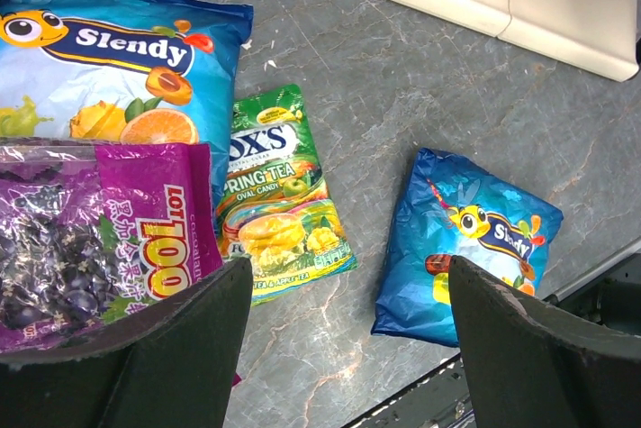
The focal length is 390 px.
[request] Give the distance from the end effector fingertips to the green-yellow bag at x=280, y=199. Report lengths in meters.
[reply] 0.177
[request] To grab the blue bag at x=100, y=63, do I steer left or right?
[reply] left
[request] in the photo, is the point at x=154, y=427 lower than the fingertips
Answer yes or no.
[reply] yes
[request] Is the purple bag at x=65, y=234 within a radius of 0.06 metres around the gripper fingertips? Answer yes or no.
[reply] no
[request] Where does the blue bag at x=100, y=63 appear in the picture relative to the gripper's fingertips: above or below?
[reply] above
